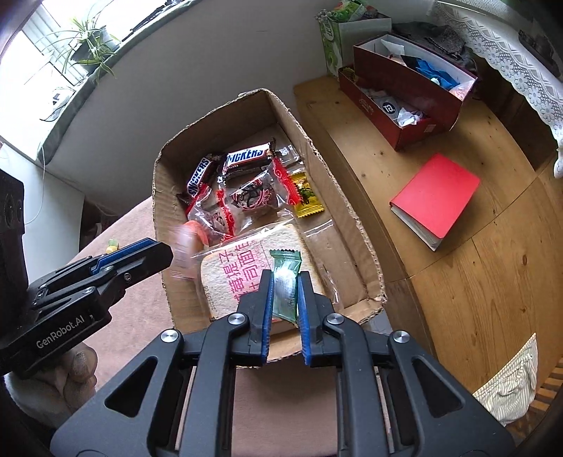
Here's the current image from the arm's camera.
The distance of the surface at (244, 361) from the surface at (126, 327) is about 31.6 centimeters.
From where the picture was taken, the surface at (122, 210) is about 87.5 centimeters away.
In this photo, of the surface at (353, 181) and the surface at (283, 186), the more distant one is the surface at (353, 181).
